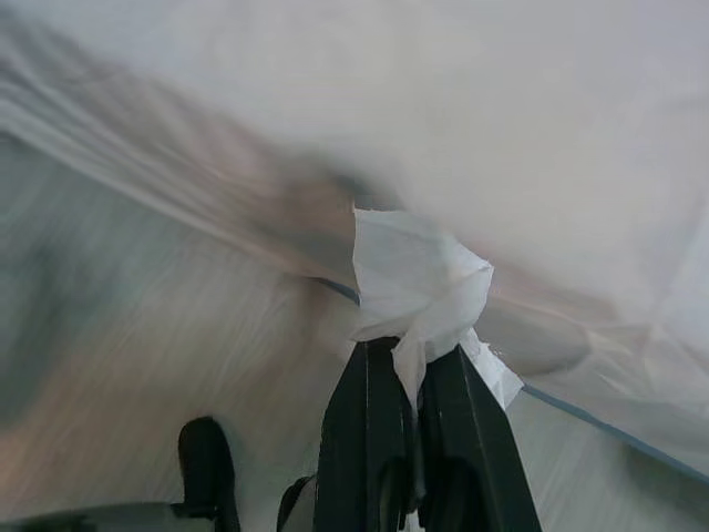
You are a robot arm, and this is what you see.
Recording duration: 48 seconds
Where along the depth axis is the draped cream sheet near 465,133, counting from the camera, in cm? 20.7 centimeters
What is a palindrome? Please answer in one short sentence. A palindrome is a word or phrase that reads the same forwards and backwards.
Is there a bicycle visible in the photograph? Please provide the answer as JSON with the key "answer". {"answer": "no"}
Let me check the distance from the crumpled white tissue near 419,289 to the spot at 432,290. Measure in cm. 0.3 centimeters
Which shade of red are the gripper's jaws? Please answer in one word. Black
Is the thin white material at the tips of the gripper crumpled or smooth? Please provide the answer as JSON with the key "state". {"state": "crumpled"}
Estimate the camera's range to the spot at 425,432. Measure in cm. 7.2 centimeters
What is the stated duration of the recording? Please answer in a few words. 48 seconds
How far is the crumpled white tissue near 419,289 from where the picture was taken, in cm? 8.7 centimeters
